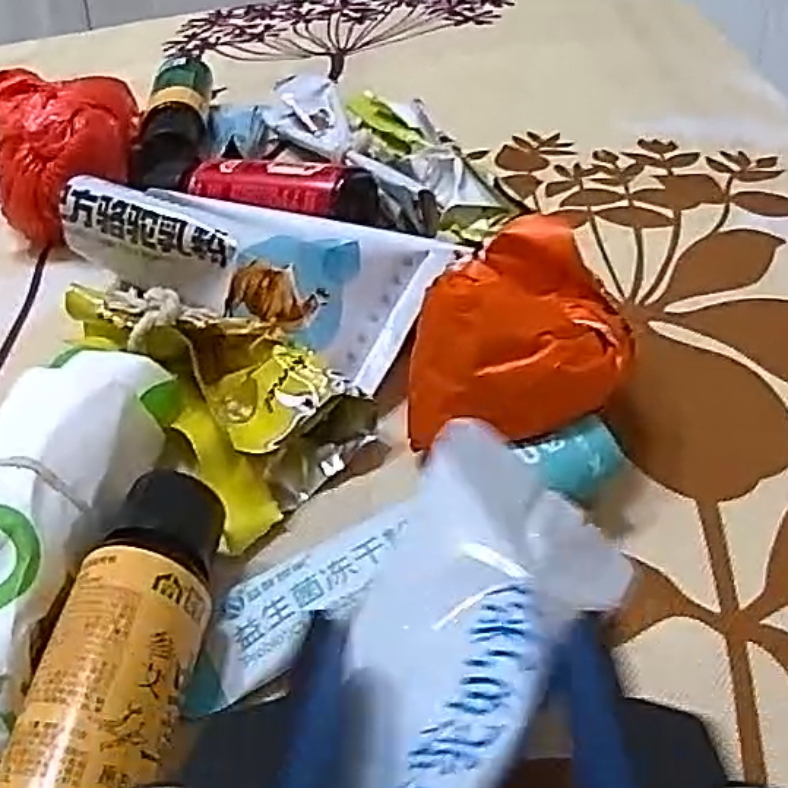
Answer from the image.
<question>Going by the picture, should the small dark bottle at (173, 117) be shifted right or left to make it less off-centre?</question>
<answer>Right</answer>
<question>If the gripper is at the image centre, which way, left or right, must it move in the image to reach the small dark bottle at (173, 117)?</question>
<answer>Left</answer>
